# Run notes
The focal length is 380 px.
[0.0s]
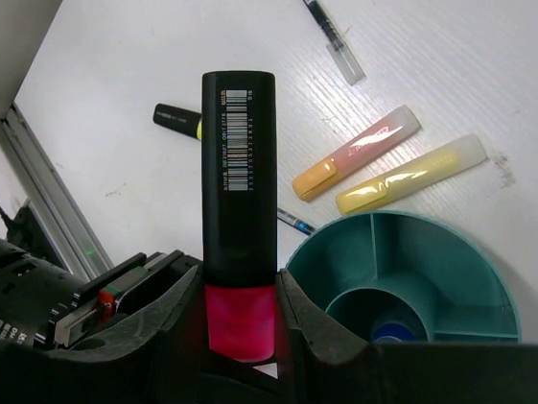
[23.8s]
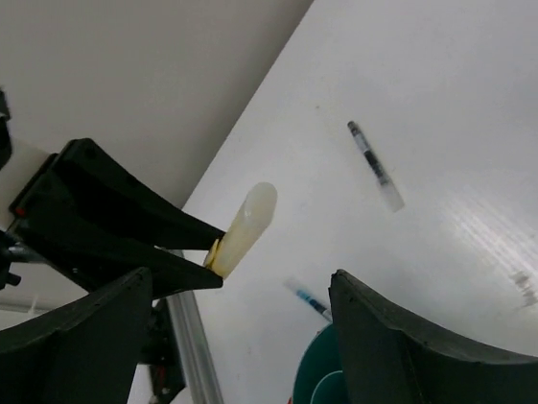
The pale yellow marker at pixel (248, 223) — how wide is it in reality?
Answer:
1.6 cm
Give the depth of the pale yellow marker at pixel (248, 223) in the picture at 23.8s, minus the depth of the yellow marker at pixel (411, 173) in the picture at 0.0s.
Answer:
-11.6 cm
